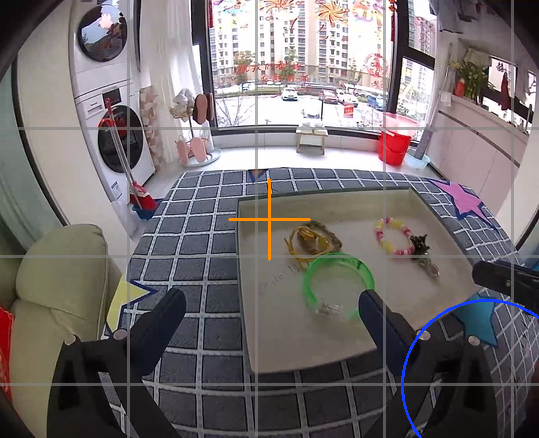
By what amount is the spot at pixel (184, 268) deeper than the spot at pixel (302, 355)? Approx. 72 mm.
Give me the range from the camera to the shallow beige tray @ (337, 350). Approx. 157 mm.
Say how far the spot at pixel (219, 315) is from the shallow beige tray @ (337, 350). Approx. 117 mm.
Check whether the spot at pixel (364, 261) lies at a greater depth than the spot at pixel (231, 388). Yes.
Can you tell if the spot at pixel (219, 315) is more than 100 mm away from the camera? Yes.
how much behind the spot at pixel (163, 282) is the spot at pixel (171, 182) Approx. 1240 mm.
